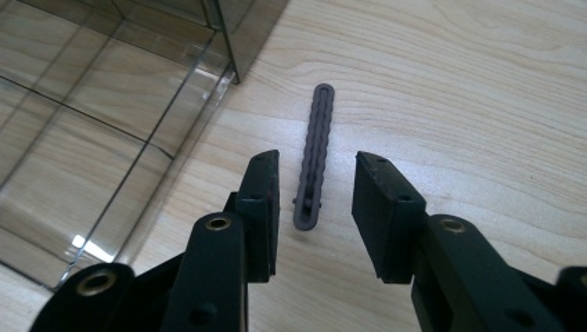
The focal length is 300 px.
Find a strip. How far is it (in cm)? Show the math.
Position in the image: (314, 151)
Opposite edges: (304, 155), (326, 158)
Span in pixels = √((326 - 304)² + (158 - 155)²) = 22 px
Actual span ≈ 1.1 cm
Depth = focal length · actual span / span in pixels = 300 · 1.1 / 22 = 15.0 cm
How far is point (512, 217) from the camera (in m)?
0.145
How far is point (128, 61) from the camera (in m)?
0.173
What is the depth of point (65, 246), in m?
0.142
